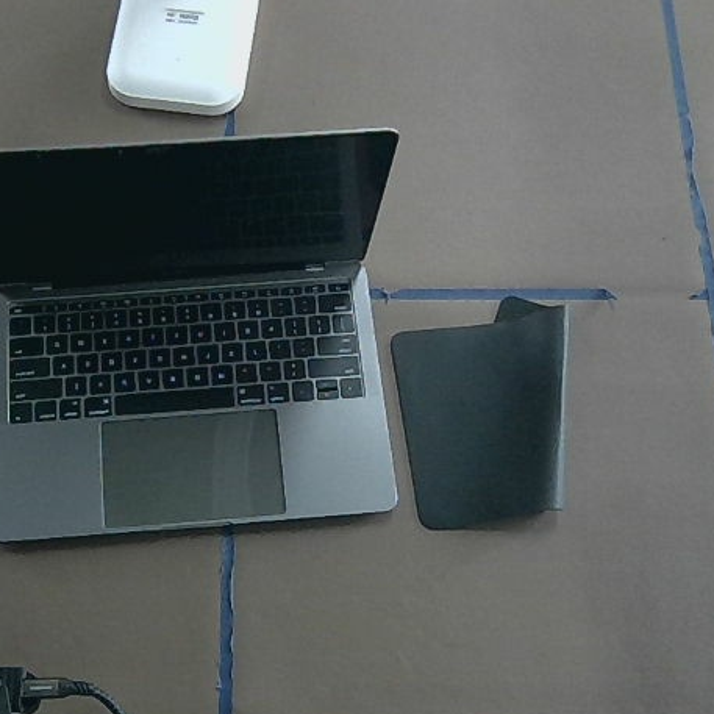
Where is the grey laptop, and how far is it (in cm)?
(222, 297), 88.8 cm
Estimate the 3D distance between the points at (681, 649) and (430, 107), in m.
0.50
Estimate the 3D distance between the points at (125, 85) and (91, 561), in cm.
42.0
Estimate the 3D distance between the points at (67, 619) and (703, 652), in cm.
46.4
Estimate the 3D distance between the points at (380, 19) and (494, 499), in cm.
46.1
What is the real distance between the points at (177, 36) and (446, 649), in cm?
57.3
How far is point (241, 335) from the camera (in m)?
0.87
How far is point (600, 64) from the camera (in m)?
0.98
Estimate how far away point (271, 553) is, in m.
0.82
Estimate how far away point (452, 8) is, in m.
1.00
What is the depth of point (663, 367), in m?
0.88
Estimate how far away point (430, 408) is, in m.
0.86
